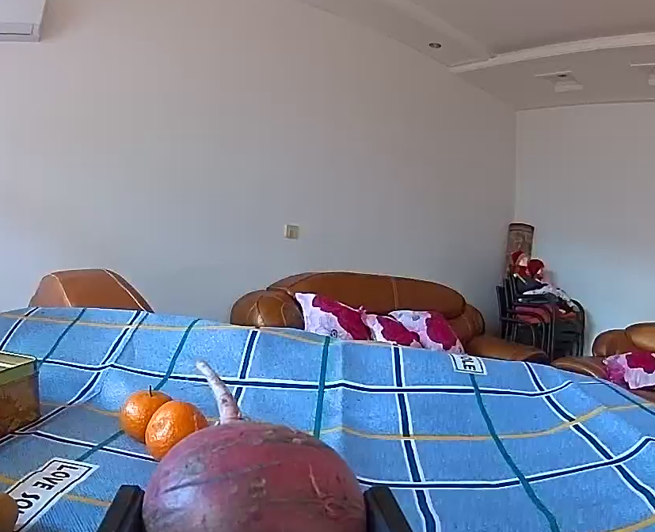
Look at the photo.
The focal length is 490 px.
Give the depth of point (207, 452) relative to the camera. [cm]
About 9.6 cm.

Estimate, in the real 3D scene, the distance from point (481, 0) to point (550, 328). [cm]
About 254.4 cm.

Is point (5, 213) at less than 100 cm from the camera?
Nope.

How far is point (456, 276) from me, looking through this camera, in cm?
About 414.0 cm.

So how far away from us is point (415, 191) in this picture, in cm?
About 384.4 cm.

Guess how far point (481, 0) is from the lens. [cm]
About 300.1 cm.

